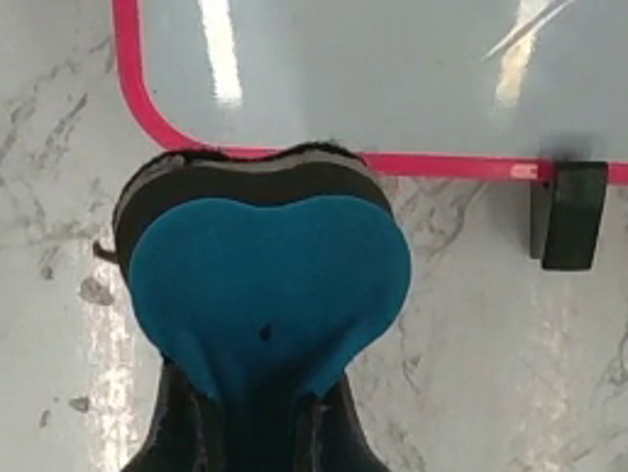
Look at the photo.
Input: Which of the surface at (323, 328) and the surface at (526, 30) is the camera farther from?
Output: The surface at (526, 30)
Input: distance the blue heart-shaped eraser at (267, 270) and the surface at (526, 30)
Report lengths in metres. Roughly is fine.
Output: 0.13 m
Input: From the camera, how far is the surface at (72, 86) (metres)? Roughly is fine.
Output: 0.28 m
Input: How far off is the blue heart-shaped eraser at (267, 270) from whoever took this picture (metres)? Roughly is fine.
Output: 0.12 m
